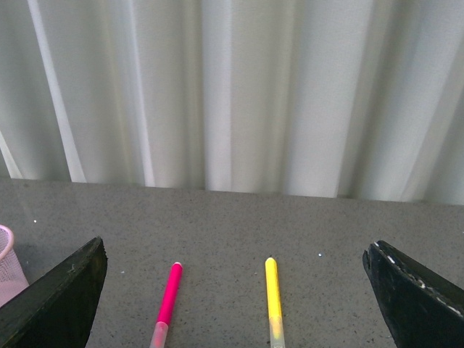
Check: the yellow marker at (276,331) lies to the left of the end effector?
Nope.
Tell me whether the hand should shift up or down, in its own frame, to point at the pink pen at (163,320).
Down.
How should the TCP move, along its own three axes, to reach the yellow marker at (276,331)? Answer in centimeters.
7.8 centimeters to the right, 28.9 centimeters down and 17.5 centimeters forward.
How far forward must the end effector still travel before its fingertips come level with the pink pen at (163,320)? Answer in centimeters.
18.6 centimeters.
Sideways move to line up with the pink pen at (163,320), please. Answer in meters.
0.063 meters to the left.
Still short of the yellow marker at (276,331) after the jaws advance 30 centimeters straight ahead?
Nope.
